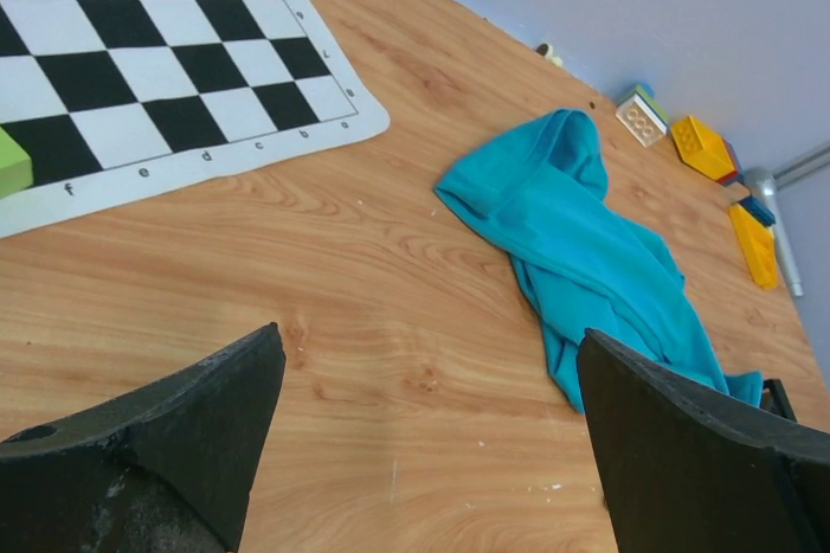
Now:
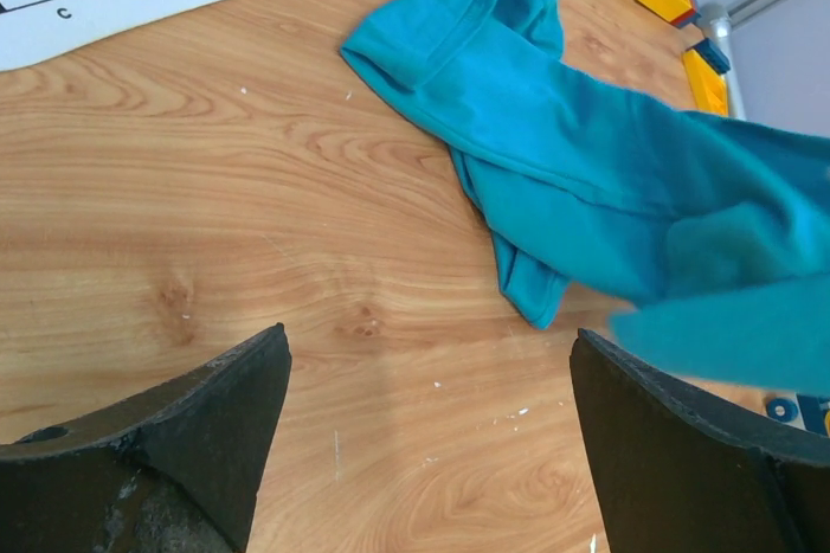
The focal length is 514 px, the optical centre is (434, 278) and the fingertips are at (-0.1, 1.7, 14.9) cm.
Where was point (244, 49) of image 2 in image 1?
[364, 175]
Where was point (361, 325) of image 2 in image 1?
[424, 382]
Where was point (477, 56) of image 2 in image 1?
[537, 191]
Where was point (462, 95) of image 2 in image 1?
[525, 219]
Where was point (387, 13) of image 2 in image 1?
[468, 161]
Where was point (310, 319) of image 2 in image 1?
[387, 369]
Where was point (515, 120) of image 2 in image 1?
[566, 239]
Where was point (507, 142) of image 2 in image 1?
[560, 255]
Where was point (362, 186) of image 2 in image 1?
[436, 279]
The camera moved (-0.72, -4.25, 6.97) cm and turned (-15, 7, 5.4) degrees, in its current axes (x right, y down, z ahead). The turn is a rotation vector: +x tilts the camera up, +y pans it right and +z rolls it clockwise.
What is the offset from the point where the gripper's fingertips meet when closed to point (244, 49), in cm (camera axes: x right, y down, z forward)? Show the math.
In image 1: (364, 175)
Lens distortion: small, but the parallax is too slight for a reliable depth
Estimated depth ≈ 26.3 cm
Right of the camera ≈ -9.8 cm
Down from the camera ≈ -11.9 cm
Offset = (right, down, depth) - fingertips = (-9.8, -11.9, 26.3) - (-0.1, 1.7, 14.9) = (-9.7, -13.6, 11.4) cm
Between the fingers? no
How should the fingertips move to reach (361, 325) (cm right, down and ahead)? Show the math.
In image 1: (424, 382)
Lens distortion: small
With the camera's turn undone = (424, 382) rotated by (15, -7, -5.4) degrees = (365, 250)
Parallax in y = 250 - 325 = -75 px
Pixels from centre = 250 - 278 = -28 px
Depth = (focal length · move down - pixels from centre · move ahead) / parallax = (514 · (-4.25) - (-28) · 6.97) / (-75) = (-2184.5 - (-195.16)) / (-75) = -1989.34 / (-75) = 26.5 cm
Right of the camera = (x - centre x) · depth / focal length = (361 - 434) · 26.5 / 514 = -3.8 cm
Down from the camera = (y - centre y) · depth / focal length = (325 - 278) · 26.5 / 514 = 2.4 cm
Offset = (right, down, depth) - fingertips = (-3.8, 2.4, 26.5) - (-0.1, 1.7, 14.9) = (-3.7, 0.7, 11.6) cm
Between the fingers? no
